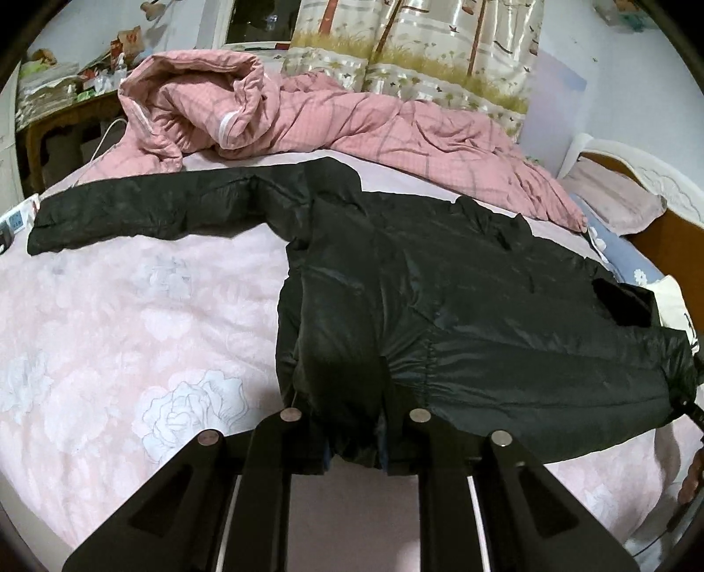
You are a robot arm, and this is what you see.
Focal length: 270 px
> Range to the spot at pixel [523, 252]?
36.4 centimeters
> How far into the scene is the spot at pixel [134, 307], counting from the camera?
17.1 centimeters
> Where in the image can you see the rumpled pink checked quilt?
[352, 123]
> I'd like the distance from the camera to the black padded jacket at [462, 299].
22.6 centimeters
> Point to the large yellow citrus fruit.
This photo doesn't show any large yellow citrus fruit.
> Can you see a pink flowered bed sheet?
yes
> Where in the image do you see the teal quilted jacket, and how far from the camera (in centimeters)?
No teal quilted jacket in view, so I can't say.
